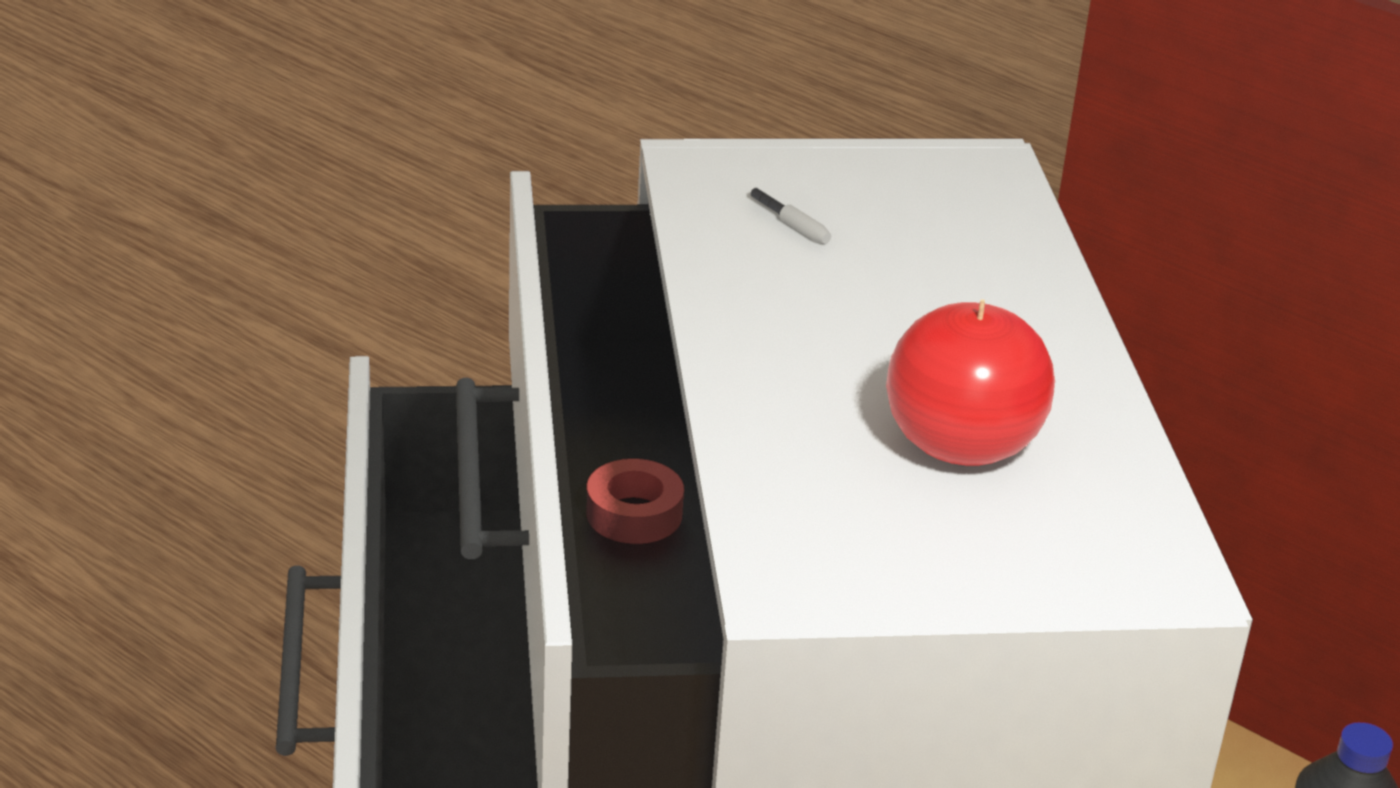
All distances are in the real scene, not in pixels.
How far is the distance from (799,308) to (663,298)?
20.4cm

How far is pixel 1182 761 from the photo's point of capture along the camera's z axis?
1.094 metres

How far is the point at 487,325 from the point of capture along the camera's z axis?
339.0 centimetres

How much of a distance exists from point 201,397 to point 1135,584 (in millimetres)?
2310

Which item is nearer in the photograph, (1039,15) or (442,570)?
(442,570)

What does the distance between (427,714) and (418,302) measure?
2.116 meters

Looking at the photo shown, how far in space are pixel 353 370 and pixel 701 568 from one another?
300 millimetres

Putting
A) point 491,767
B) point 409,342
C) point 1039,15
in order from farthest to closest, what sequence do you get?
1. point 1039,15
2. point 409,342
3. point 491,767

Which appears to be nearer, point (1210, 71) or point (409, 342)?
point (1210, 71)

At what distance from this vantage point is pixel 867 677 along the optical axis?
104.2 centimetres

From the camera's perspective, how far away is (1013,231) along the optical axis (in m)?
1.339

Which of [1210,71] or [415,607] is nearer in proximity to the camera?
[415,607]

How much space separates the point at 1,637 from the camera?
275.9 centimetres

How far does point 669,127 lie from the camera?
155.12 inches

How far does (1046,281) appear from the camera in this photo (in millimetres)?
1294

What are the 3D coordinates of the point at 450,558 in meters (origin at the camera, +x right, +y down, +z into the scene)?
(-0.161, 0.106, 1.480)

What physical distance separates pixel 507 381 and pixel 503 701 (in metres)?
1.918

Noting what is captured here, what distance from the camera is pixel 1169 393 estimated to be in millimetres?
1979

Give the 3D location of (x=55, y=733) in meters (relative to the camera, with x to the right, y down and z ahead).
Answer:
(-0.740, 0.390, 2.627)

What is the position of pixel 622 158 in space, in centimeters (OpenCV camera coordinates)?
(-13.0, -39.5, 383.9)

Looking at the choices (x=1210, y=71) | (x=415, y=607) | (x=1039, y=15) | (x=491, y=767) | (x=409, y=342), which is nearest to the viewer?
(x=491, y=767)

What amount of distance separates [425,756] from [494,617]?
0.131 meters

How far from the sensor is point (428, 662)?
1.396 m
